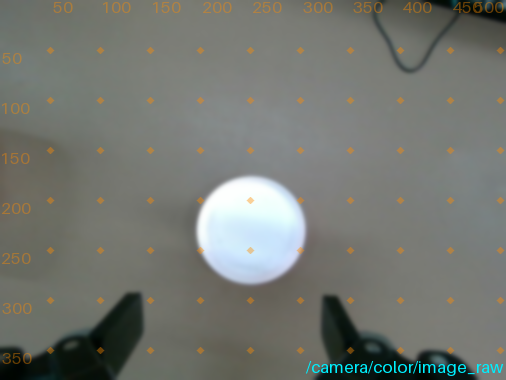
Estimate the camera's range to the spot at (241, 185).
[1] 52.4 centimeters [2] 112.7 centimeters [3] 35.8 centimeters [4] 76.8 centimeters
[1] 52.4 centimeters
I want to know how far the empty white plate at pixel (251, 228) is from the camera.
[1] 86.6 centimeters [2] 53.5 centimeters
[2] 53.5 centimeters
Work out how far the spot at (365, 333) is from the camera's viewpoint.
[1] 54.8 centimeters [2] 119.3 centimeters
[1] 54.8 centimeters
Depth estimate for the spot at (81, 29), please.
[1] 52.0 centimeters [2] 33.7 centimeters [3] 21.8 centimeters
[1] 52.0 centimeters
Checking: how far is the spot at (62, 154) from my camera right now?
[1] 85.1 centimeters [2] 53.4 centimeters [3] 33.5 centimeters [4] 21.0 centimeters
[2] 53.4 centimeters
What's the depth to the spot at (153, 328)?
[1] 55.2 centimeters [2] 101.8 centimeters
[1] 55.2 centimeters
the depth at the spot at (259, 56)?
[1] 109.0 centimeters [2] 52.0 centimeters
[2] 52.0 centimeters
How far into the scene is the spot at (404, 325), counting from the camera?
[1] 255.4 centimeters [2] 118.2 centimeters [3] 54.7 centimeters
[3] 54.7 centimeters
